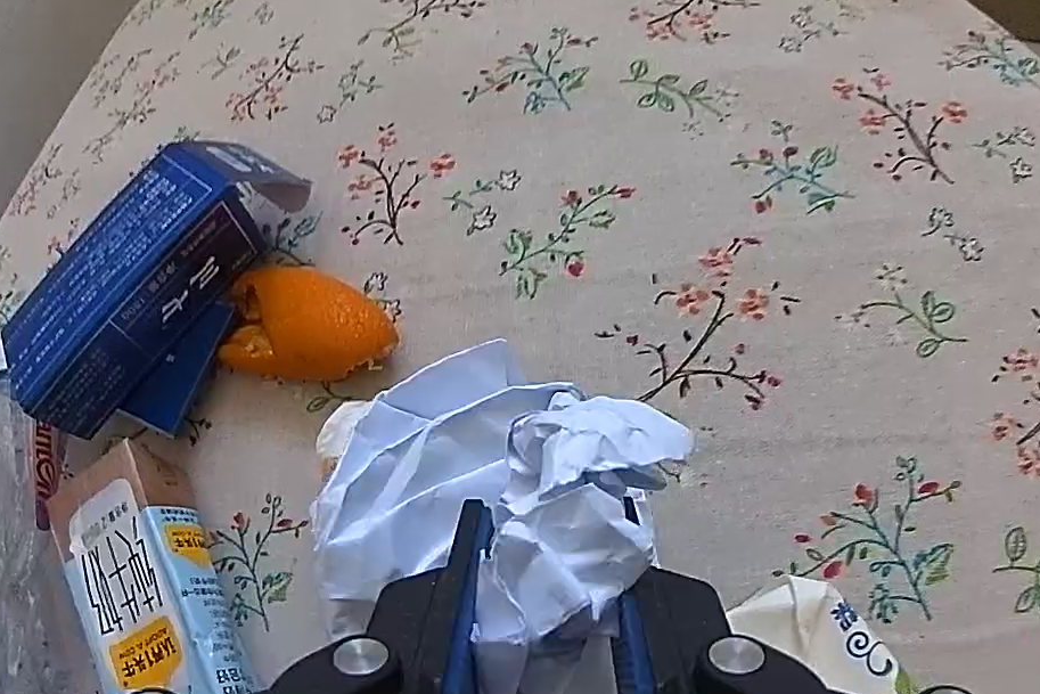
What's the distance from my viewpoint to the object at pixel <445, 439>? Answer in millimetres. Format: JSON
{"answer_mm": 115}

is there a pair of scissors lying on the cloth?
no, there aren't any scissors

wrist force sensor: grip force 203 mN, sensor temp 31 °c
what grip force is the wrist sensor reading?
203 mN

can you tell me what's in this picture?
a gripper is holding crumpled white paper over a floral cloth, with a blue box, an orange peel, a drink carton and some other bits of litter around it.

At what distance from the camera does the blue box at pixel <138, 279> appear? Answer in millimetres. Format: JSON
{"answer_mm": 211}

